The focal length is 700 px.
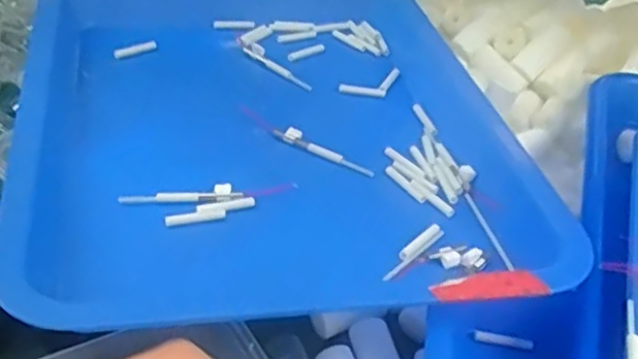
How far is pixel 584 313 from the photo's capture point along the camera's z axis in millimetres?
330

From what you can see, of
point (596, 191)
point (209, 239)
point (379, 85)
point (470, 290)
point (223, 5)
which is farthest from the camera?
point (223, 5)

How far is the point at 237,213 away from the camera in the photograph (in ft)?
1.18

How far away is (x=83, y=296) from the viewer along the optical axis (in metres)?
0.28

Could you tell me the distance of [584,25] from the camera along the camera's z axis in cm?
51.4

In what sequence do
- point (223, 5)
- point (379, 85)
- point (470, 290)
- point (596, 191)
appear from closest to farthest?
1. point (470, 290)
2. point (596, 191)
3. point (379, 85)
4. point (223, 5)

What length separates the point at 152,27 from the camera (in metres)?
0.50

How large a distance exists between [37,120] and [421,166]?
0.689ft

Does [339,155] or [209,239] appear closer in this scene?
[209,239]

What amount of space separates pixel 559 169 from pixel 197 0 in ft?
0.92

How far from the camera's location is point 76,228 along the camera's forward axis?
320 millimetres

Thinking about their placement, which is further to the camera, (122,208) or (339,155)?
(339,155)

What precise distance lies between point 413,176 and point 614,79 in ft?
0.53

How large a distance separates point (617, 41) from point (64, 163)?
0.38 meters

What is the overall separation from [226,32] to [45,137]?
0.20m

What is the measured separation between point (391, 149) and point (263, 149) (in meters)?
0.07

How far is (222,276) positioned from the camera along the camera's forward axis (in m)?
0.32

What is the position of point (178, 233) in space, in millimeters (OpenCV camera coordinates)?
(-70, 27, 343)

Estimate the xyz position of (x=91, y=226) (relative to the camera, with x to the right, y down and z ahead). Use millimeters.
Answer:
(-107, 22, 326)

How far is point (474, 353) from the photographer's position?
36.0 centimetres

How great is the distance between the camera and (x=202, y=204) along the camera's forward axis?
0.36 m

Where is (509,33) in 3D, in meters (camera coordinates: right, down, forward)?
(0.135, -0.103, 0.518)
